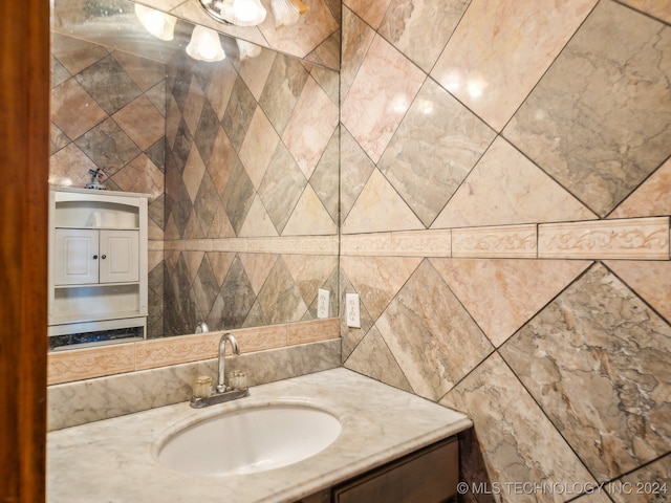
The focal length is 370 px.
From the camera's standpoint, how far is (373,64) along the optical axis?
4.38ft

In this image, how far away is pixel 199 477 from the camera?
2.42 feet

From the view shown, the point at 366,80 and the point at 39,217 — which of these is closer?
the point at 39,217

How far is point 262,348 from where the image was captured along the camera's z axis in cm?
129

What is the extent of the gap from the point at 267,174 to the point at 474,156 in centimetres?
74

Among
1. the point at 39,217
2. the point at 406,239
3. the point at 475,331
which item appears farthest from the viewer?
the point at 406,239

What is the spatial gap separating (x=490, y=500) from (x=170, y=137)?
1.35 meters

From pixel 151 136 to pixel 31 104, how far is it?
0.89 metres

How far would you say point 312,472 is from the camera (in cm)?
74

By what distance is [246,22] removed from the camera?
1253 mm

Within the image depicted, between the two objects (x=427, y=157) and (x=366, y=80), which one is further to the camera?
(x=366, y=80)

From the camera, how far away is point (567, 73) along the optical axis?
823 mm

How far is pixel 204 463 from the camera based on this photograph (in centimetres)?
99

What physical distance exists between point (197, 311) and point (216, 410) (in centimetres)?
31

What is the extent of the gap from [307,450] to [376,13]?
1454 millimetres

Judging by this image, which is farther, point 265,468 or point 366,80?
point 366,80

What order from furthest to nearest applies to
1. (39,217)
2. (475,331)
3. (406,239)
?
(406,239) > (475,331) > (39,217)

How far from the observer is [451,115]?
107 centimetres

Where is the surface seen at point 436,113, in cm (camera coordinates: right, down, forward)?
(30, -41, 111)

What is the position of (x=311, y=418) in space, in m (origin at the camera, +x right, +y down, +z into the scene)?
(-0.07, 0.50, 1.11)

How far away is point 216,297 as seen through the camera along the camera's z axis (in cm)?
124

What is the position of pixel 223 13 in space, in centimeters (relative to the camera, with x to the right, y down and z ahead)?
(-36, -77, 121)

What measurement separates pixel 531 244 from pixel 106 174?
1.12 meters
